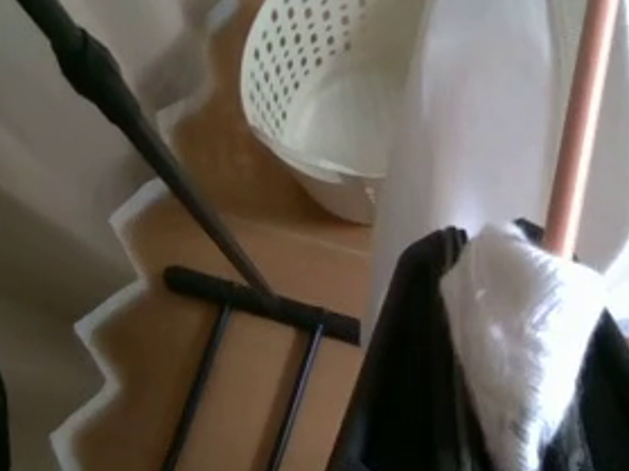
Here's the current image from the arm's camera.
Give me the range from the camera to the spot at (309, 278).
The distance between the lens and the spot at (309, 278) is 1258 mm.
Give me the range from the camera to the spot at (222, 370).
The distance between the lens and the spot at (222, 370) is 1250 mm.
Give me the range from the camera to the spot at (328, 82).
The distance between the lens and the spot at (328, 82) is 1366 mm.
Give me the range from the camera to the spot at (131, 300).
The distance between the lens and the spot at (131, 300) is 1308 mm.
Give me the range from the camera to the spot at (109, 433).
The distance between the lens and the spot at (109, 433) is 1247 mm.
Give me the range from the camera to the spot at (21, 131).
The distance between the lens and the spot at (21, 131) is 882 mm.
